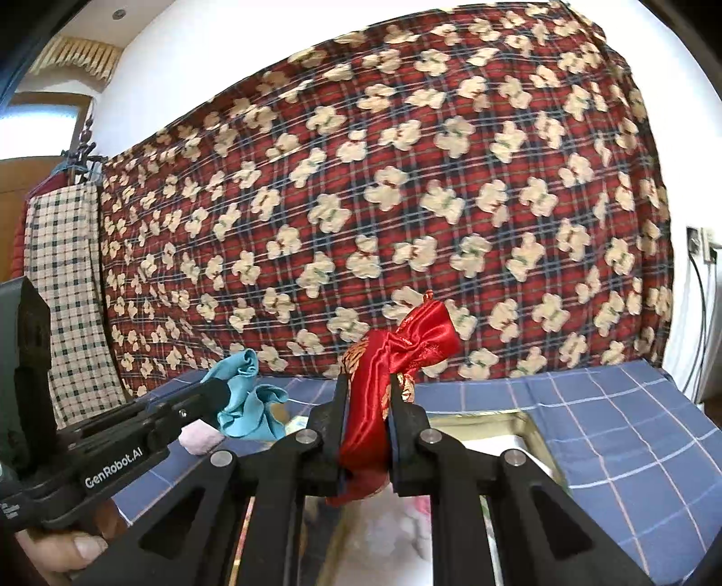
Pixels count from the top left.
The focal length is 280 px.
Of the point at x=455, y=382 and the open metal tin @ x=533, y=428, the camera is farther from the point at x=455, y=382.
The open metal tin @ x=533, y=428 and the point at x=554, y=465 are 7.1 cm apart.
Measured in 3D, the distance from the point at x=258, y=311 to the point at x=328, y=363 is 18.1 cm.
